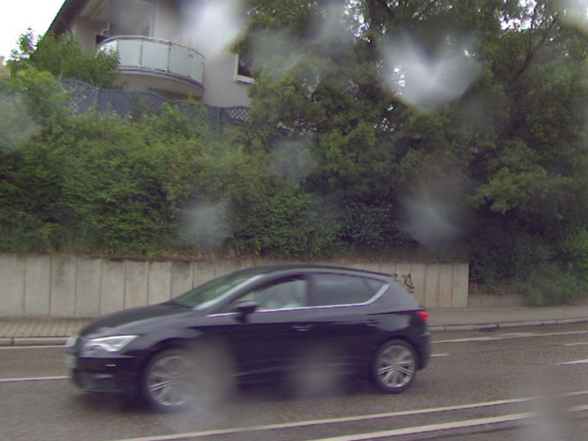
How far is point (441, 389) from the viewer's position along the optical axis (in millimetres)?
7850

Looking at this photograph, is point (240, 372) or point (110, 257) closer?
point (240, 372)

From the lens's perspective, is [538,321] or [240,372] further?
[538,321]

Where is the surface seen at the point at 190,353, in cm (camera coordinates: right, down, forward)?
(-101, 127, 659)

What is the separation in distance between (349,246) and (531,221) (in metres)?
7.23

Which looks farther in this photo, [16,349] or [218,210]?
[218,210]

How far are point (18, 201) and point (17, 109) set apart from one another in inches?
85.2

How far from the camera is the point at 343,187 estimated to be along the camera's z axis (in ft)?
55.1

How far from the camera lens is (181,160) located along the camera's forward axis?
51.8 ft

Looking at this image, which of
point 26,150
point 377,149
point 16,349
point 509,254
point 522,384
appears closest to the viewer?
point 522,384

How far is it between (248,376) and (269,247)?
9.25 m

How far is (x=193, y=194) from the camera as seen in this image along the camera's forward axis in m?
15.4

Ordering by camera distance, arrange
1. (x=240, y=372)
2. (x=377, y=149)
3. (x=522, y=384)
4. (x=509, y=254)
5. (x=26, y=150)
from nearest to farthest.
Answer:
(x=240, y=372), (x=522, y=384), (x=26, y=150), (x=377, y=149), (x=509, y=254)

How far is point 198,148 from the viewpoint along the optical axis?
1592cm

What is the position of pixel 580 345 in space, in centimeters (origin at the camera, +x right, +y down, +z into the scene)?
(522, 219, 1180)

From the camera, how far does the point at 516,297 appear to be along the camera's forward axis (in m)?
19.6

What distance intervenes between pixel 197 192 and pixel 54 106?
5.08 m

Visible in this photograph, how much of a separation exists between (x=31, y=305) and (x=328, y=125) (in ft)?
27.0

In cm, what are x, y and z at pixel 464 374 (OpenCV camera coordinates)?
(229, 198, 873)

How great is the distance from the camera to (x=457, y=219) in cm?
2211

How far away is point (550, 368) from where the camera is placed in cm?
942

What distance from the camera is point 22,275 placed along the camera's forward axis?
14.0 m

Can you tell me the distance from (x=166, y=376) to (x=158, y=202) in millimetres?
8945
